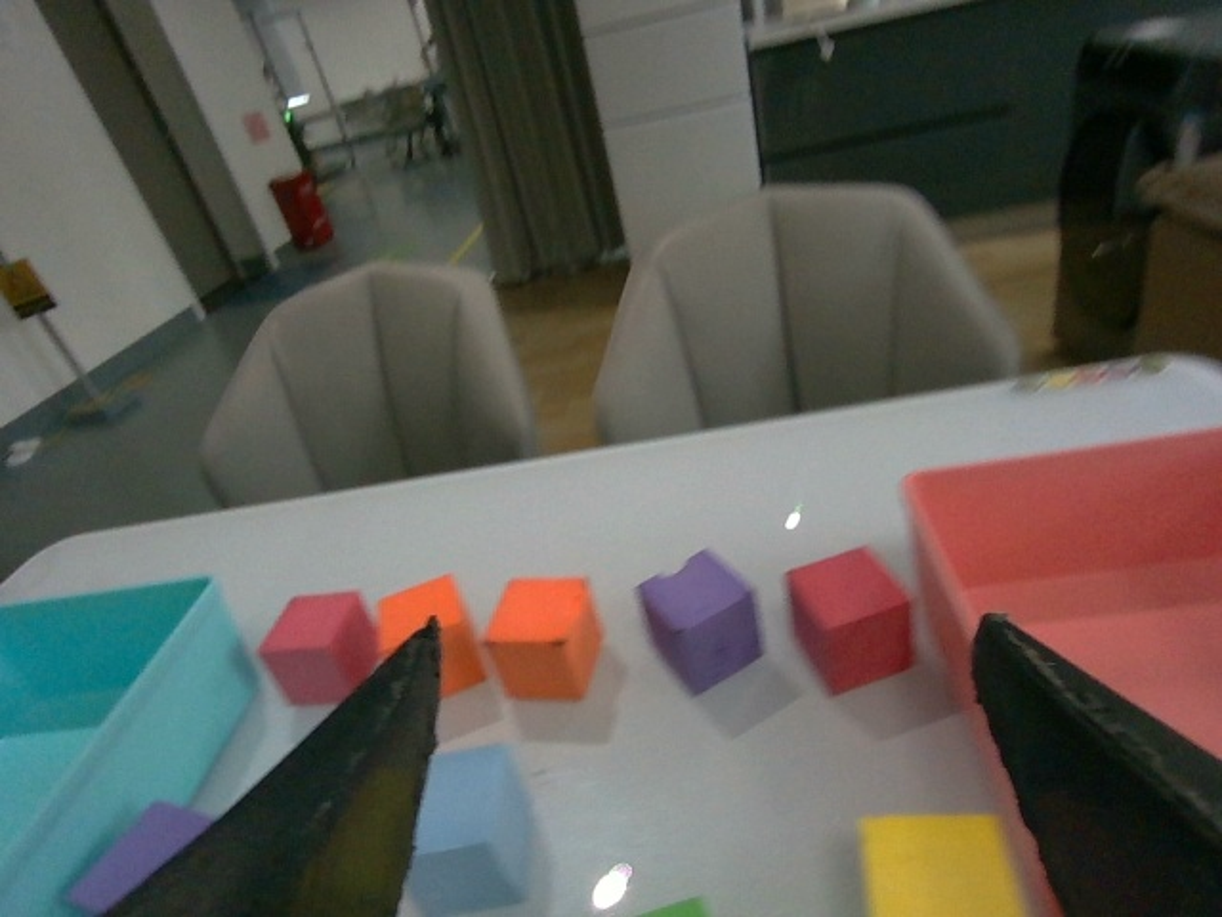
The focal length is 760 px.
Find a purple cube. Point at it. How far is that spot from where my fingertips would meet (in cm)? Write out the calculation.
Where the fingertips would meet: at (672, 638), depth ≈ 10.0 cm
Purple cube: at (701, 606), depth ≈ 49.4 cm
Forward = object depth - fingertip depth = 49.4 - 10.0 = 39.4 cm
Right of the fingertips ≈ 5.0 cm
Down from the fingertips ≈ 6.7 cm
Total distance = √(forward² + right² + down²) = √(39.4² + 5.0² + 6.7²) = 40.3 cm
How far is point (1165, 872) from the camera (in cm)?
6.8
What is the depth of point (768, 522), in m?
0.65
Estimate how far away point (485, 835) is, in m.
0.39
